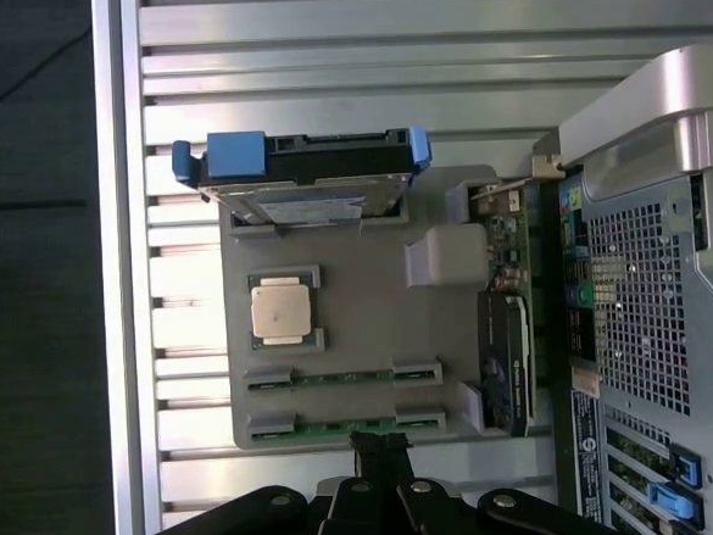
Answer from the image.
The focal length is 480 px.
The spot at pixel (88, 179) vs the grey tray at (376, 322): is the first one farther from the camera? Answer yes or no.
Yes.

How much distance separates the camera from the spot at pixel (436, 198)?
15 inches.

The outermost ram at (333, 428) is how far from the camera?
14 inches.

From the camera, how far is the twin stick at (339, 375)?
14 inches.

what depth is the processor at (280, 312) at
14 inches.

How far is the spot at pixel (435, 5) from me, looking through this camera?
15 inches.

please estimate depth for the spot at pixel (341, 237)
15 inches.

